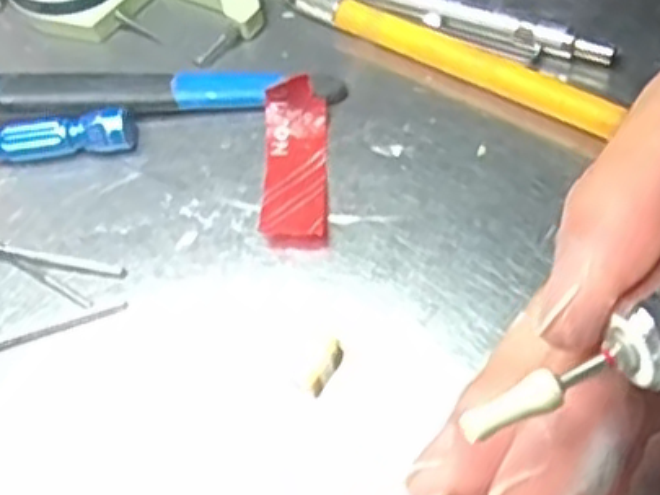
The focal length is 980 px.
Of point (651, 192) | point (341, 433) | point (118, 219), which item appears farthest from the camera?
point (118, 219)

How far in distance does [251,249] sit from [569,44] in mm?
100

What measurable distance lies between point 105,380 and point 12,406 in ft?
0.07

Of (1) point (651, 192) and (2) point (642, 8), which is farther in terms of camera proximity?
(2) point (642, 8)

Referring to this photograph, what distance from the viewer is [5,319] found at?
0.24m

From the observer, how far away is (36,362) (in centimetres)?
23.1

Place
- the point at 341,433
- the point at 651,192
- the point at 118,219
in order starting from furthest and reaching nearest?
the point at 118,219 → the point at 341,433 → the point at 651,192

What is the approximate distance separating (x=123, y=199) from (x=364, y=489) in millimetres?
97

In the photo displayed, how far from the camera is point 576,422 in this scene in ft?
0.41

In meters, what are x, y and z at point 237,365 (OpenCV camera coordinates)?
(-0.021, 0.027, 0.225)

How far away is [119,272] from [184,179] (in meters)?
0.03

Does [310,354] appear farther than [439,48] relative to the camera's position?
No

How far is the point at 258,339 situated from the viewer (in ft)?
0.75

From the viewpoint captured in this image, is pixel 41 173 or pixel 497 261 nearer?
pixel 497 261

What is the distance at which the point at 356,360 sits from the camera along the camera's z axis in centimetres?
22.2

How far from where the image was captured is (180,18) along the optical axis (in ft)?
0.94

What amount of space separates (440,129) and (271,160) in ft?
0.15

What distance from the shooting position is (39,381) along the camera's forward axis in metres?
0.23

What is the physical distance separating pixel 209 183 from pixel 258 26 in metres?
0.06

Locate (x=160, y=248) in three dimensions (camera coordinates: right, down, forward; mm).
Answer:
(-41, 0, 243)

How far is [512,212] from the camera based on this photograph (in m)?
0.24

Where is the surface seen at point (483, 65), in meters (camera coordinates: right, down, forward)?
(0.040, -0.048, 0.254)

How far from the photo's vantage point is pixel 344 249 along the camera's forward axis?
23.6cm
